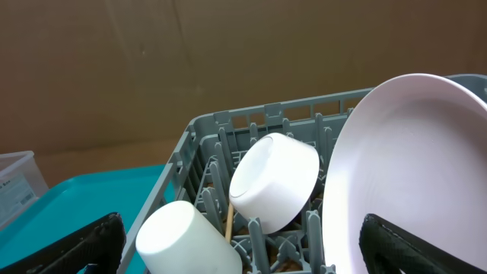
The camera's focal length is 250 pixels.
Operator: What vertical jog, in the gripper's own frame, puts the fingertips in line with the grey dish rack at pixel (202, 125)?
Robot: 10.0 cm down
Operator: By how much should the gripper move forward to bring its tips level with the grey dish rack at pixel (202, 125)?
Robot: 35.3 cm
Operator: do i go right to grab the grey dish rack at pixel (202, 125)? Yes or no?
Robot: no
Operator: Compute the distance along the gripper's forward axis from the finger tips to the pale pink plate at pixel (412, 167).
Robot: 8.6 cm
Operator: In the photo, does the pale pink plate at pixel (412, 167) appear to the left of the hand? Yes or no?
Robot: no
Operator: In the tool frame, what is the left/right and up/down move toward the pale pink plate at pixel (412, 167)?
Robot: 12.8 cm to the right, then 2.7 cm down
